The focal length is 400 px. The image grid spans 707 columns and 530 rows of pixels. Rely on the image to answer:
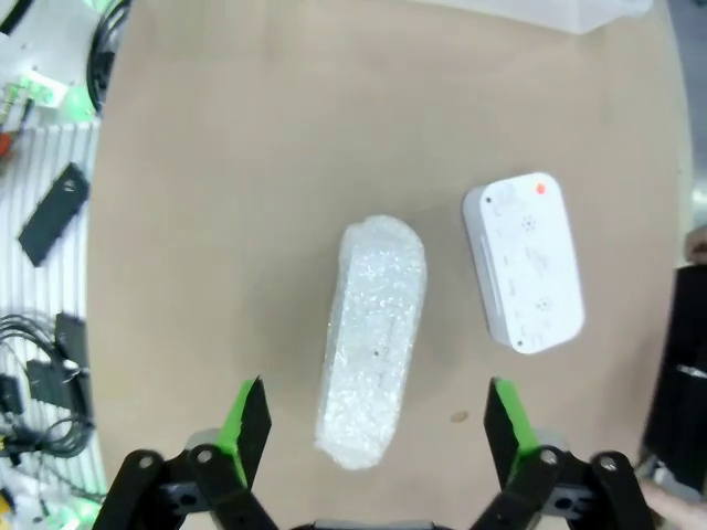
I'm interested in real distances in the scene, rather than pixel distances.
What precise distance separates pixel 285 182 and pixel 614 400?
1.278 ft

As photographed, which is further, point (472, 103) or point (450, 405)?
point (450, 405)

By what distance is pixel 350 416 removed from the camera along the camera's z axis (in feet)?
0.832

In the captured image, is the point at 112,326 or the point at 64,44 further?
the point at 64,44

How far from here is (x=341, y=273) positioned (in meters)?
0.260

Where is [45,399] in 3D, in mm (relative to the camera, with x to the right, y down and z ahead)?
(-465, 187, 456)

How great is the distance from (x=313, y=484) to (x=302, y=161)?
28.9 centimetres

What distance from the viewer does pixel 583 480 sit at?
81 millimetres

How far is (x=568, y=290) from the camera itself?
283mm

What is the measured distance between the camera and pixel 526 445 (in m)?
0.094

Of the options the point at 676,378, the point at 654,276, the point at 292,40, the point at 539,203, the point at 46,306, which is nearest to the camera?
the point at 539,203

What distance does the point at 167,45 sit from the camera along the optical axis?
304 millimetres

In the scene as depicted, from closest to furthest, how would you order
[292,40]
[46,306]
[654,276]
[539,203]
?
[539,203], [292,40], [654,276], [46,306]

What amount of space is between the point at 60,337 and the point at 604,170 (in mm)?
691

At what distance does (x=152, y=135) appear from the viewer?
31.1cm

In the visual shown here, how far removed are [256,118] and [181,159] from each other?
0.243 feet

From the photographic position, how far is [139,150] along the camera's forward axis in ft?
1.022

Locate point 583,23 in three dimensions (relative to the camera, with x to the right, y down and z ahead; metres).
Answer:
(0.217, -0.238, 0.279)

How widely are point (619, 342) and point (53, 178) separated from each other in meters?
0.736

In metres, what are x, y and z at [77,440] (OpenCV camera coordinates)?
(-0.416, 0.249, 0.466)

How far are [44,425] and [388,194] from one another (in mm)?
623

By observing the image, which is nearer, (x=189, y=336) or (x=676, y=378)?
(x=189, y=336)

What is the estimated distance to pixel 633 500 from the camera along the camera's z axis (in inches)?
2.58
